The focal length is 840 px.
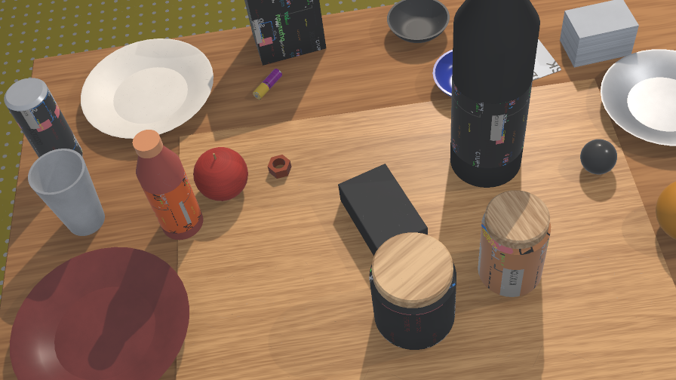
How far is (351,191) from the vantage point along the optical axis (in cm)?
99.8

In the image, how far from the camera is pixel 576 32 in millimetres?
1093

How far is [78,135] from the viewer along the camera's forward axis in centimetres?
114.3

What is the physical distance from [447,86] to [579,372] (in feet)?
1.390

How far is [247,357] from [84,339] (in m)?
0.192

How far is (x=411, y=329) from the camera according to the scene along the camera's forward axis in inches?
34.02

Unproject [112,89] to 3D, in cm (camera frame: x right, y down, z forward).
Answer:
(-31.8, -14.2, 117.9)

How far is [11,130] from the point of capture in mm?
2035

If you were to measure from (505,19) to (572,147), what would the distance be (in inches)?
11.20

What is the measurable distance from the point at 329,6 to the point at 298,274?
1336 millimetres

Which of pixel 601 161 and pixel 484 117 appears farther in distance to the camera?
pixel 601 161

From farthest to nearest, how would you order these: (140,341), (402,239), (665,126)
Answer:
(665,126) → (140,341) → (402,239)

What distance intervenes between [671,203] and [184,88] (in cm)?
65.2

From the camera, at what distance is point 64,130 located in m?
1.062

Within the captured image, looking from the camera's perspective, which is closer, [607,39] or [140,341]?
[140,341]

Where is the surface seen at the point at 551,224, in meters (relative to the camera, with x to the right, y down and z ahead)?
(0.252, 0.040, 0.987)

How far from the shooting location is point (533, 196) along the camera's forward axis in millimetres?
873

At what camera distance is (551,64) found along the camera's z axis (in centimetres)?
113.6

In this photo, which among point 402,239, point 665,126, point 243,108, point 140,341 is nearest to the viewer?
point 402,239

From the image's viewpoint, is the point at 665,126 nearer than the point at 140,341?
No

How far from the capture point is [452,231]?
3.264ft

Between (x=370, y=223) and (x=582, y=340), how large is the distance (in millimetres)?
266

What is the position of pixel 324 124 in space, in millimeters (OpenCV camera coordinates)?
(-18, -88, 1110)
